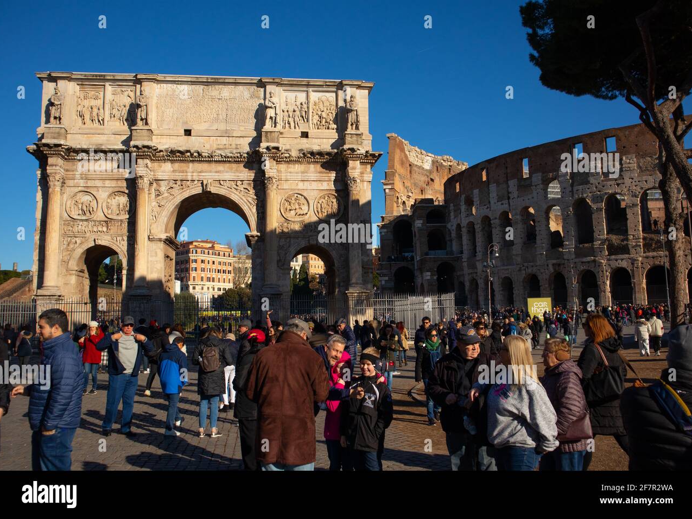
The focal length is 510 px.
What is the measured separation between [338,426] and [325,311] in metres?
16.3

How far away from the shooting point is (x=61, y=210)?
19.6 metres

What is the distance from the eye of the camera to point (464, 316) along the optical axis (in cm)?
2309

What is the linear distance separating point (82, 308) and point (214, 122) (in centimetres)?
889

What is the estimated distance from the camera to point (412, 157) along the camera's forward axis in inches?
2300

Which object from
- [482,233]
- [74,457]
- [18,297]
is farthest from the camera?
[482,233]

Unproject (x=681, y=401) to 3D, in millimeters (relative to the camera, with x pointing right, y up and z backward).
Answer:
(1805, -762, -2714)

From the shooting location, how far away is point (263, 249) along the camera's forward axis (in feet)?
65.6

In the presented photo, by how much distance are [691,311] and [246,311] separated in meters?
16.1

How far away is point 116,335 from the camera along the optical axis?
289 inches

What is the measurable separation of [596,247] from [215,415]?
33.6 m

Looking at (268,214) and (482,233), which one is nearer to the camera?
(268,214)

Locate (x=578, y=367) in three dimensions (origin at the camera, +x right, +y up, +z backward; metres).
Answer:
(1.86, -0.86, -4.04)

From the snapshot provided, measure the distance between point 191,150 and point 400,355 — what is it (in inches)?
439

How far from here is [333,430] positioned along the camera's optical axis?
434 cm

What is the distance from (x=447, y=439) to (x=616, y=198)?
1551 inches

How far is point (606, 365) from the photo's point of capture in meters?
4.22

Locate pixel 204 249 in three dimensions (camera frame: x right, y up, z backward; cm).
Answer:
(-2158, 153, -7718)

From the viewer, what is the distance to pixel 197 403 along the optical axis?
10.2 m

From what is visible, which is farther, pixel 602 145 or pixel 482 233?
pixel 482 233

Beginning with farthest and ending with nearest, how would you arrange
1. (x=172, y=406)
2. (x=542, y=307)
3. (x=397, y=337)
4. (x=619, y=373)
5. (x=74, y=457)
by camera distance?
(x=542, y=307) > (x=397, y=337) > (x=172, y=406) > (x=74, y=457) > (x=619, y=373)

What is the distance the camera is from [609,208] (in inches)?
1482
